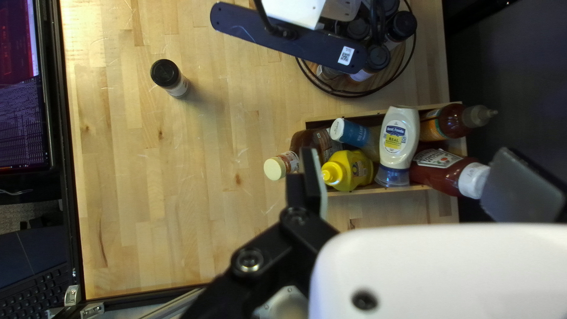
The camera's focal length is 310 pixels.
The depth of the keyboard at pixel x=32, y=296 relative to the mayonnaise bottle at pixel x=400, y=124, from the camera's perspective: farther.
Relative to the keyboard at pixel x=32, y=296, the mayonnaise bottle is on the right in the image.
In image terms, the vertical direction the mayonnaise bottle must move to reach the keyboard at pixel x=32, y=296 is down.
